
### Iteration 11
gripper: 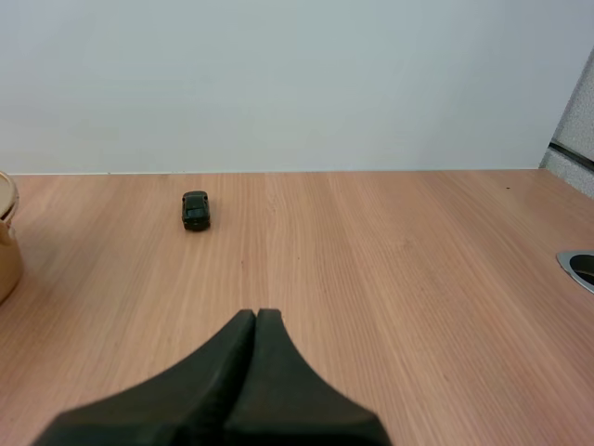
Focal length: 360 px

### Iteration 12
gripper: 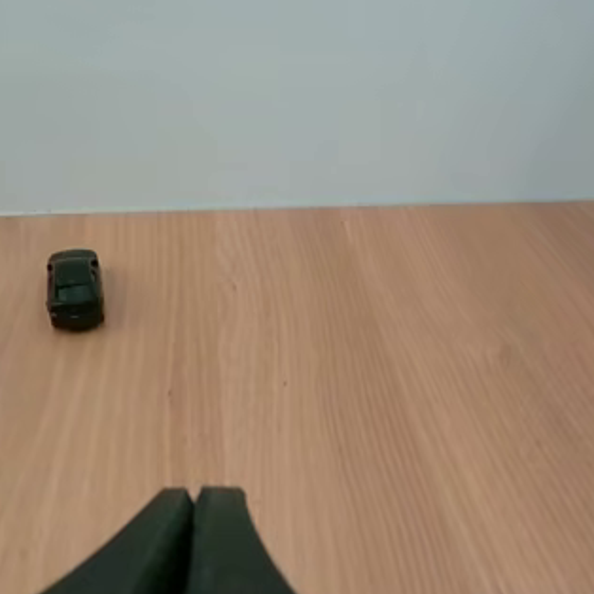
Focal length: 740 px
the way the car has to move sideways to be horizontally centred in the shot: right.
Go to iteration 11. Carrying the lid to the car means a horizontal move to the right in the frame.
